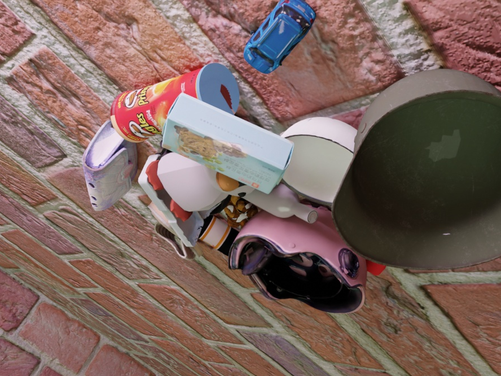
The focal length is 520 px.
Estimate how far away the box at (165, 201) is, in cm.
95.2
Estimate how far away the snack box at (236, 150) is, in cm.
71.5
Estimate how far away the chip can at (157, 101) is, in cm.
80.3
